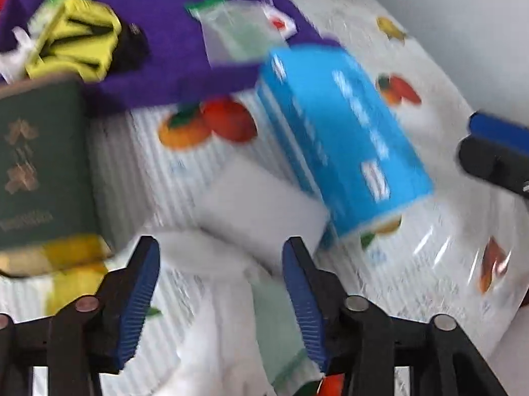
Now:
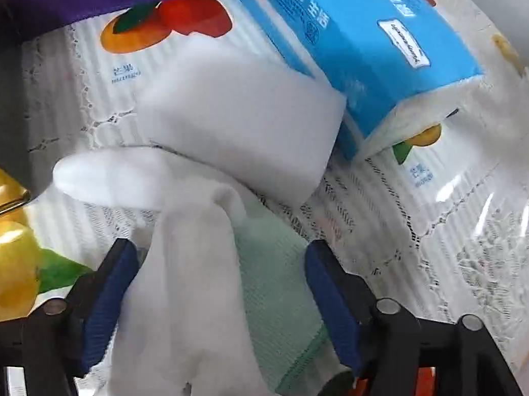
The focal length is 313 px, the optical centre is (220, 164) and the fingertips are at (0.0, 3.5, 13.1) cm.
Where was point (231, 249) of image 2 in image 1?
[251, 304]
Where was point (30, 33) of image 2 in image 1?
[96, 114]
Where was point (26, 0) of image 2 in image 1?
[99, 92]
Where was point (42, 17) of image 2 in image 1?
[108, 106]
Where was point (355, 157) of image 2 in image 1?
[332, 245]
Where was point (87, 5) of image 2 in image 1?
[146, 102]
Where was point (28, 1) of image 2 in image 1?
[101, 93]
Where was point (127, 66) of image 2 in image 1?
[180, 162]
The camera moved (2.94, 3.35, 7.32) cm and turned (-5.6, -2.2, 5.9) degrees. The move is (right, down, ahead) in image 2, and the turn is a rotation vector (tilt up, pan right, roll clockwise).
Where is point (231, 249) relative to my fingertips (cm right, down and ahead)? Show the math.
Match in image 1: (251, 304)
Lens distortion: too large to triangulate
Estimated depth ~ 10.5 cm
Right of the camera = (x - centre x) * depth / focal length = (231 - 220) * 10.5 / 313 = 0.4 cm
Down from the camera = (y - centre y) * depth / focal length = (249 - 164) * 10.5 / 313 = 2.9 cm
Offset = (right, down, depth) - fingertips = (0.4, 2.9, 10.5) - (0.0, 3.5, 13.1) = (0.4, -0.6, -2.6) cm
If I closed now, would that point be between the fingertips? maybe
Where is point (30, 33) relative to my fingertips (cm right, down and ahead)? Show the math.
Match in image 1: (96, 114)
Lens distortion: too large to triangulate
Estimated depth ~ 16.5 cm
Right of the camera ~ -12.5 cm
Down from the camera ~ -8.7 cm
Offset = (right, down, depth) - fingertips = (-12.5, -8.7, 16.5) - (0.0, 3.5, 13.1) = (-12.5, -12.2, 3.4) cm
If I closed now, would that point be between the fingertips? no
